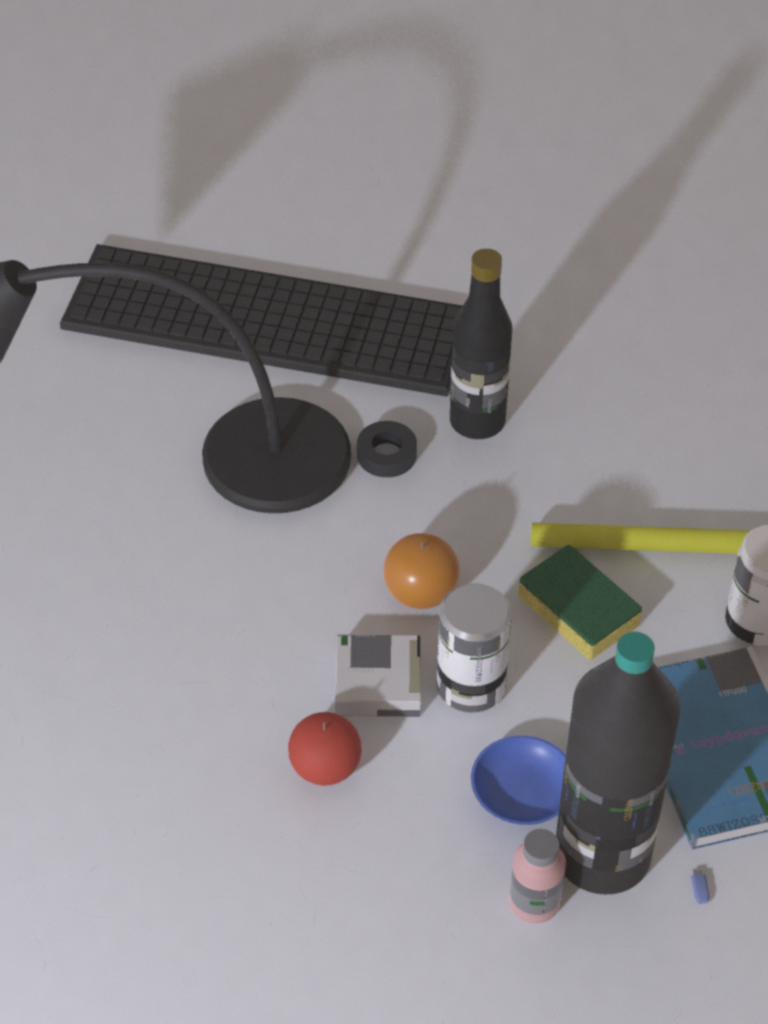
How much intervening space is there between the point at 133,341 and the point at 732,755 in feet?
2.651

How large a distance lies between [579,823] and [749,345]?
2.352ft

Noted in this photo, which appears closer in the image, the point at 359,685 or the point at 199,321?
the point at 359,685

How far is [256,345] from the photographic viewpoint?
7.627 ft

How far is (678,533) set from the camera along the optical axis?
214.8 cm

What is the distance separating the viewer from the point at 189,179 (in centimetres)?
252.3

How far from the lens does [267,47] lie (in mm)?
2682

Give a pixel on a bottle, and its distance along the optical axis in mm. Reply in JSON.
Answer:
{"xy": [616, 768], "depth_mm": 1758}

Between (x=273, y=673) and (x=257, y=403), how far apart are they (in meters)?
0.338

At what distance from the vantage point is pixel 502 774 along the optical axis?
1989 mm

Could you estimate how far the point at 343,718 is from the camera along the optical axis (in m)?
1.968

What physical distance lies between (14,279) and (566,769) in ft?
2.313

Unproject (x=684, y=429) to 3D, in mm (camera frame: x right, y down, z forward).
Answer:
(317, -87, 2273)

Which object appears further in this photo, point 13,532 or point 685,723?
point 13,532

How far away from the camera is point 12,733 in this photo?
202.0 cm

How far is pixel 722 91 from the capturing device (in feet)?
8.636

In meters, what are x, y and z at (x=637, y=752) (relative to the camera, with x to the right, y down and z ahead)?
(0.205, 0.194, 1.740)

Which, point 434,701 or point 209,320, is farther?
point 209,320
